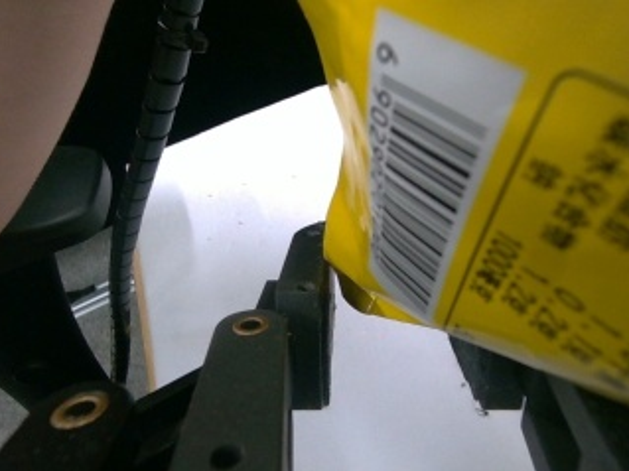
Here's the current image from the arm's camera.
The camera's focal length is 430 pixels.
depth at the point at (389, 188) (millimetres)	60
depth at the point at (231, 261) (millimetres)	274
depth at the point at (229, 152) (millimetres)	355
